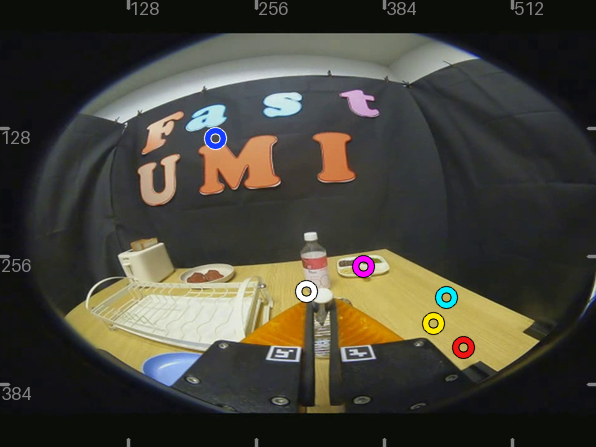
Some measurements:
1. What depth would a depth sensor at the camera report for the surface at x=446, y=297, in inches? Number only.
13
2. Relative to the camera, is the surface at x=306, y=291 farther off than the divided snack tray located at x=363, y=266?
no
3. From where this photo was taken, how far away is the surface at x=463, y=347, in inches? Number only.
7
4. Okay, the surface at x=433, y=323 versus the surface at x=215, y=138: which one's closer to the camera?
surface at x=433, y=323
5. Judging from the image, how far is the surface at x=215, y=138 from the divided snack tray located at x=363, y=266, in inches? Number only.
32
